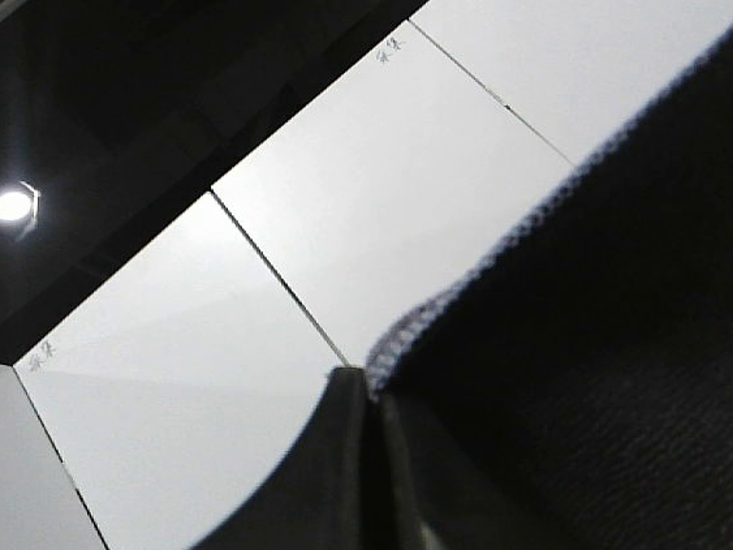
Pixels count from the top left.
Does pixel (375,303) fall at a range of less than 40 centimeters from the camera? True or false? False.
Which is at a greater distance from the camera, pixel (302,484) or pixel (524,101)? In terms of distance to the camera, between pixel (302,484) and pixel (524,101) the larger belongs to pixel (524,101).
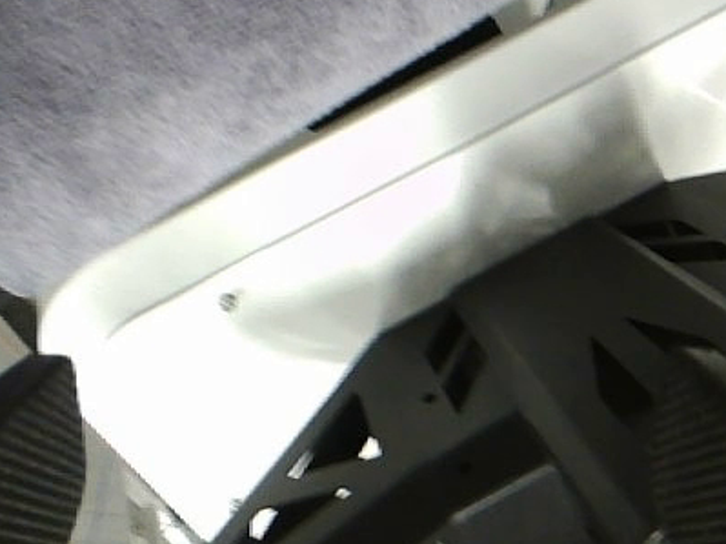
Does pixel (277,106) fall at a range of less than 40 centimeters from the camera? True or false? True.
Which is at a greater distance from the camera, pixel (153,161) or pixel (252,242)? In terms of distance to the camera, between pixel (153,161) and pixel (252,242) the larger belongs to pixel (252,242).
